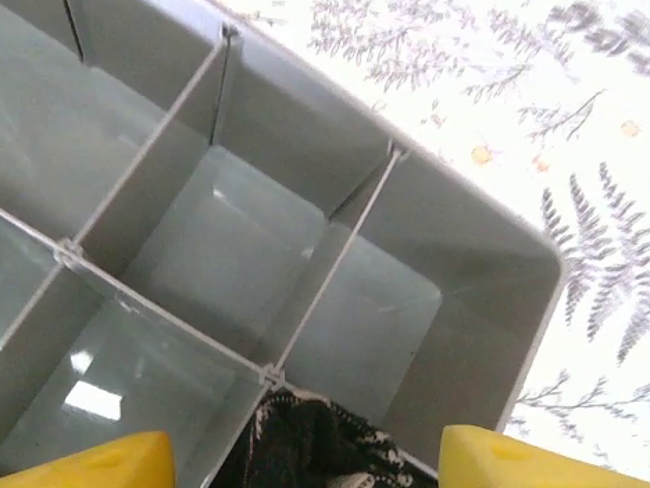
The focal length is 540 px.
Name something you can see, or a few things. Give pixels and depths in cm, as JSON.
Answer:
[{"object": "tray", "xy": [460, 244], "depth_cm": 19.2}]

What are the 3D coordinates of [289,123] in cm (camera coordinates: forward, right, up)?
(18.2, -1.2, 4.0)

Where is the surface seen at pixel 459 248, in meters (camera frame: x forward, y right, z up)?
(0.195, 0.047, -0.002)

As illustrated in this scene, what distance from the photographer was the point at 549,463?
0.250ft

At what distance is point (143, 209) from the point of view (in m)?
0.175

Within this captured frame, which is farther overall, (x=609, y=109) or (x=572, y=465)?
(x=609, y=109)

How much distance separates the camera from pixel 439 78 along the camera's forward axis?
0.266 meters

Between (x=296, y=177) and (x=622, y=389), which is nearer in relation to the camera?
(x=296, y=177)

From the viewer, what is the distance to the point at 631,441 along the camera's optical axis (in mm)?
250

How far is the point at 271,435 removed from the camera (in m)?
0.122

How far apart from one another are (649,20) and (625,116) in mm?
64

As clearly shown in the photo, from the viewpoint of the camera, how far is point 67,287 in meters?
0.146

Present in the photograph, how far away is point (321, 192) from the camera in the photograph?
0.215m

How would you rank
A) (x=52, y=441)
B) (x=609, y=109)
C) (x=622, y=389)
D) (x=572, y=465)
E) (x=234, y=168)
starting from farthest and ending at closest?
1. (x=609, y=109)
2. (x=622, y=389)
3. (x=234, y=168)
4. (x=52, y=441)
5. (x=572, y=465)

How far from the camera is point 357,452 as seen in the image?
132 millimetres

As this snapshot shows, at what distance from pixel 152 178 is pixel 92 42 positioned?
79mm

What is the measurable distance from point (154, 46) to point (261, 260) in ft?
0.295

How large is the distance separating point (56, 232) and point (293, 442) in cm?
13.7
